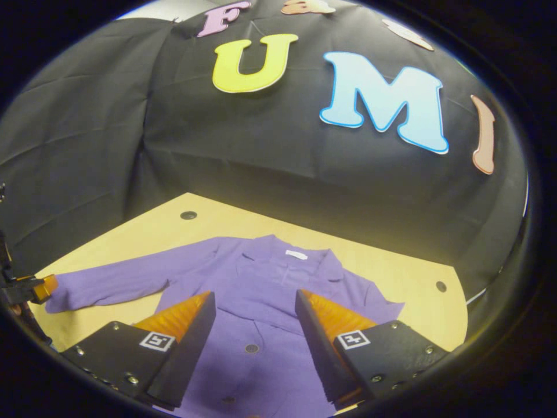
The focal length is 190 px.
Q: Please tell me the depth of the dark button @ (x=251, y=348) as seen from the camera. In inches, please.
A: ~7.6in
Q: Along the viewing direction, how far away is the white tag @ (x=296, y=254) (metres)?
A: ~0.431m
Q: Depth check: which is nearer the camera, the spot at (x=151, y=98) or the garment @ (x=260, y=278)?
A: the garment @ (x=260, y=278)
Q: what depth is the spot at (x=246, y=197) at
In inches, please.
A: ~23.7in
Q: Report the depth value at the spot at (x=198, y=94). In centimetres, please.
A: ~52.2cm
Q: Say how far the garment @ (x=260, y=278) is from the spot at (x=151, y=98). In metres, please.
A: ~0.992m
